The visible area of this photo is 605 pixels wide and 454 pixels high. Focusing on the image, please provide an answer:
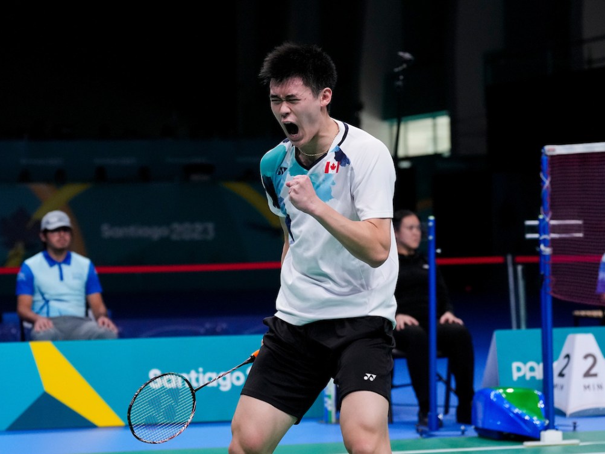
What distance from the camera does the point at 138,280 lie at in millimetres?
27741

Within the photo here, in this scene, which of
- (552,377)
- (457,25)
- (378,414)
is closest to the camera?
(378,414)

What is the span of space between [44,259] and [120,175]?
1410 cm

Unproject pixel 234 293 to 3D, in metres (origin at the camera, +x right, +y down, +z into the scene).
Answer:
(-1.06, 1.04, 27.78)

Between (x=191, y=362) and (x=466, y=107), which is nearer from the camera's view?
(x=191, y=362)

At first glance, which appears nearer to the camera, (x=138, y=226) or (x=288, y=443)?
(x=288, y=443)

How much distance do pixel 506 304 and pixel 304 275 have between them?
19.9 metres

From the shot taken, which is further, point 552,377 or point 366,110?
point 366,110

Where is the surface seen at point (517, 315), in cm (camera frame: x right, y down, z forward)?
(246, 101, 2032)

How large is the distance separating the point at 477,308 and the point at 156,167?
5.60 m

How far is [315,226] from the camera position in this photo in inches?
222

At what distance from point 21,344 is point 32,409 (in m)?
0.43

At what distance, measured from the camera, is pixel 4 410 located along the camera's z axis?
11250 millimetres

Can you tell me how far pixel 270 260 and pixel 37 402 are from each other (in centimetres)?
1561

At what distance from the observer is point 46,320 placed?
39.0 ft

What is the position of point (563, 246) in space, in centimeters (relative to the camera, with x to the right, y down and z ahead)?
(275, 20, 1874)

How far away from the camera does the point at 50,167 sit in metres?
26.3

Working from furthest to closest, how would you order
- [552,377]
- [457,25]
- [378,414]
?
[457,25]
[552,377]
[378,414]

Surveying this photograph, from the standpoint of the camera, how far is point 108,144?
87.1ft

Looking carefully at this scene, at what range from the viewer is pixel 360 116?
103 feet

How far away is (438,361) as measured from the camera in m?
16.3

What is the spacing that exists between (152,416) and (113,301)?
19727 mm

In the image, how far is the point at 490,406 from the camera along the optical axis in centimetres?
1044
